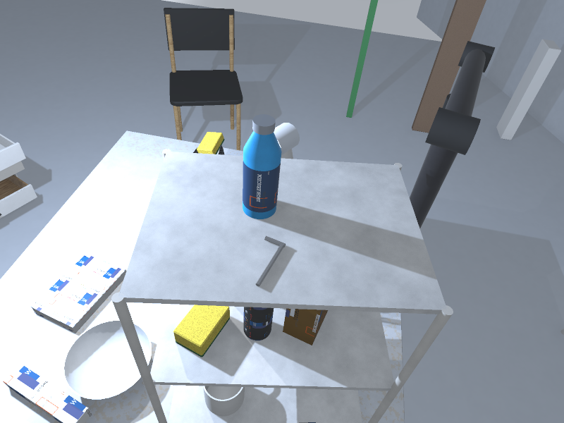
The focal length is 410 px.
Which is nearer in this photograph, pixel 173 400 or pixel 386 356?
pixel 386 356

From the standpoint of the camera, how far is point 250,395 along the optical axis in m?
0.933

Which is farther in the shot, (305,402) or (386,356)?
(305,402)

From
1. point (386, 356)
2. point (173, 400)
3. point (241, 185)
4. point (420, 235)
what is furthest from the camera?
point (173, 400)

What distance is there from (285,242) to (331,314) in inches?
11.02

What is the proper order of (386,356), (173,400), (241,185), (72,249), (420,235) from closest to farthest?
(420,235)
(241,185)
(386,356)
(173,400)
(72,249)

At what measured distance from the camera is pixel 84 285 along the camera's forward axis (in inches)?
42.74

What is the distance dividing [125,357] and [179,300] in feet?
1.886

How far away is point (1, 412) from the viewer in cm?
87.7

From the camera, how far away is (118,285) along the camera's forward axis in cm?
112.8

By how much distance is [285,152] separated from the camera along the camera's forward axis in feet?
3.550

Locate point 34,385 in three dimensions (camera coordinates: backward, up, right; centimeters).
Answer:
(-88.7, -38.1, -54.1)

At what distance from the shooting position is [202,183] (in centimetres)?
68.0

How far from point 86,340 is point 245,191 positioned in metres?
0.644

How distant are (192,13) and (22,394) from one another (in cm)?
224.0

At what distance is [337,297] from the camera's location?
21.16 inches

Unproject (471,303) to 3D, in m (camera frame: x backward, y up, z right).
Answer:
(-2.094, -0.474, 0.976)

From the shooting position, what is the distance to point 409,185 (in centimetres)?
274.6

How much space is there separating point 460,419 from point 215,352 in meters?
1.405

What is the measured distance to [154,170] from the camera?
1.489 metres

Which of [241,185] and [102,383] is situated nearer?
[241,185]

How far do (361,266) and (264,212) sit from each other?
16.5 centimetres

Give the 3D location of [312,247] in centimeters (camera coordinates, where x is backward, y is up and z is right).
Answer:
(-59.7, -5.3, 4.5)
